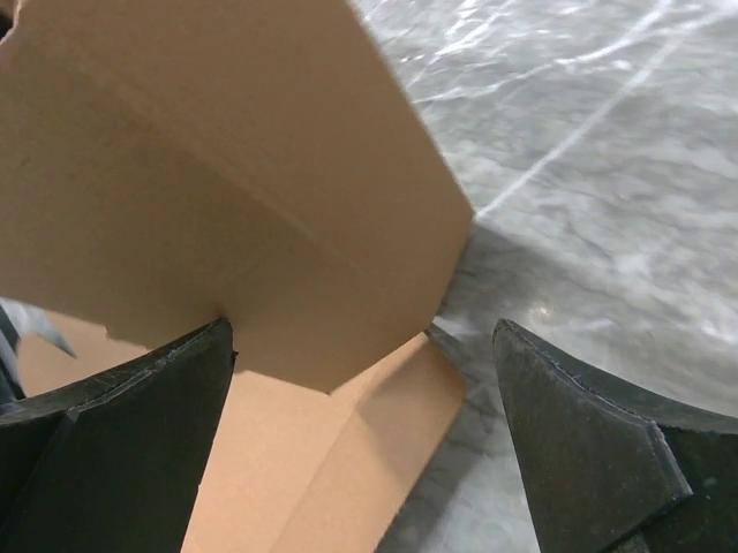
What left-right shift would put the TCP in line with the box at (226, 158)? A rough figure will do. 1 inch to the left
The cardboard at (311, 471): left or right of the hand? left
Depth of the box at (226, 158) from the viewer? A rough figure will do. 4 inches
